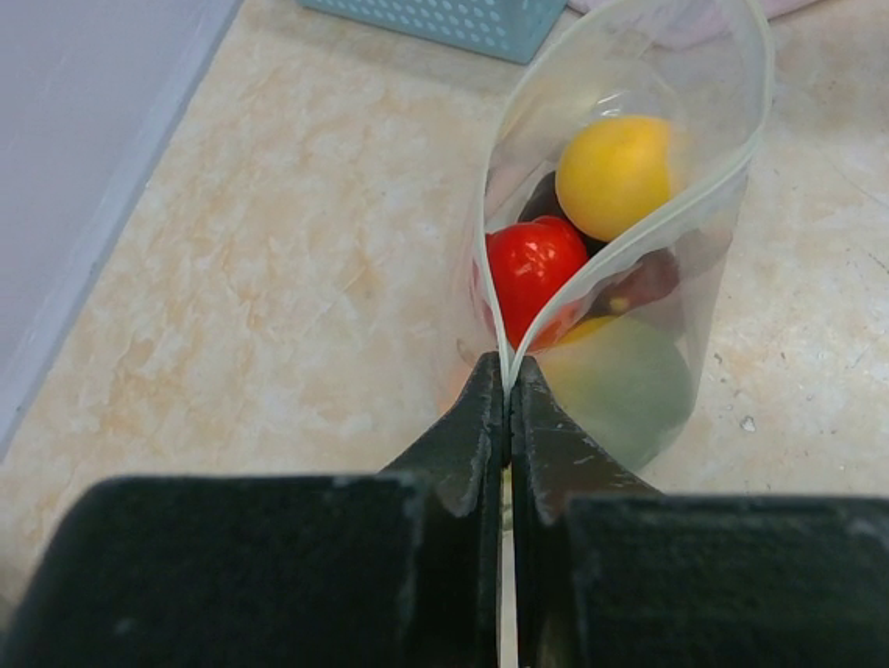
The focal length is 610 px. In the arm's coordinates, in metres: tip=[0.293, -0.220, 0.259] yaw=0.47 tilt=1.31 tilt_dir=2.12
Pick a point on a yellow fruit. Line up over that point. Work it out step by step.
Yellow fruit: at (612, 180)
Going straight down, the gripper lands at: (637, 490)
Offset right in the image ≈ 0.019 m, after correcting for the viewing angle (in raw pixels, the point is left of the landing spot)
Offset up in the image ≈ 0.106 m
Image right, in the arm's axes = (cos(yaw), sin(yaw)) = (cos(0.47), sin(0.47)) = (0.892, 0.453)
Image up, in the arm's axes = (-sin(yaw), cos(yaw)) = (-0.453, 0.892)
Move = offset right × image right + offset up × image up = 0.019 × (0.892, 0.453) + 0.106 × (-0.453, 0.892) = (-0.031, 0.103) m
Target = tip + move = (0.293, -0.220) + (-0.031, 0.103) = (0.262, -0.117) m
Length of the move = √((-0.031)² + 0.103²) = 0.108 m
Lined up to begin with (within 0.02 m)? 0.108 ≥ 0.02, so no
